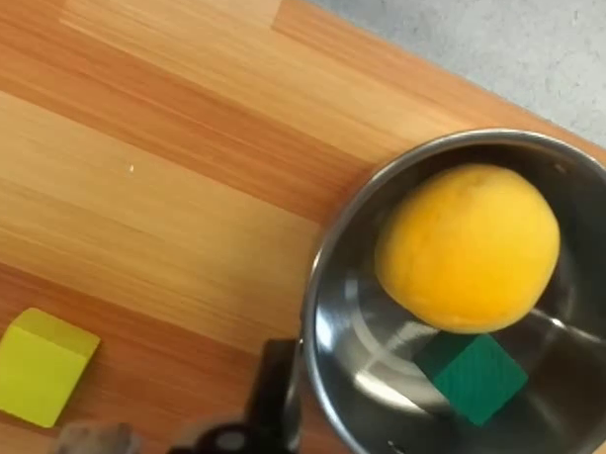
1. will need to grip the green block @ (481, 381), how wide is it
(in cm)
3.9 cm
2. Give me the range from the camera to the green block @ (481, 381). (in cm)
28.5 cm
